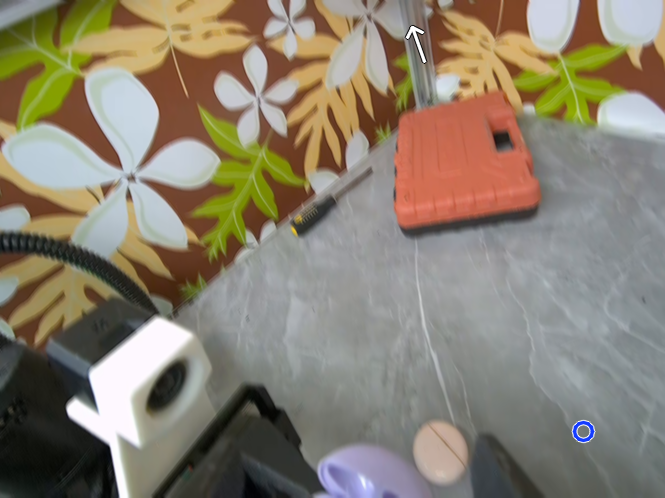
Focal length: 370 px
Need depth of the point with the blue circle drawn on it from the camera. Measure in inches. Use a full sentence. Looking through the camera, the point with the blue circle drawn on it is about 12.5in away.
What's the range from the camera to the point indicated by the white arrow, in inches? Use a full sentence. The point indicated by the white arrow sits 29.3in from the camera.
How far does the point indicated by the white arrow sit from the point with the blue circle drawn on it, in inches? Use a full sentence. The distance of the point with the blue circle drawn on it from the point indicated by the white arrow is about 28.2in.
